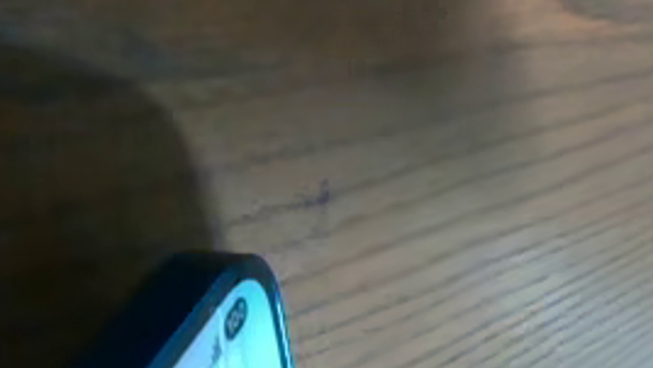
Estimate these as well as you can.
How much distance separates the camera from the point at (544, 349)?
~14.6cm.

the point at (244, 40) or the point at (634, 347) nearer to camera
The point at (244, 40).

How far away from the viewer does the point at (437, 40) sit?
~10.7cm.

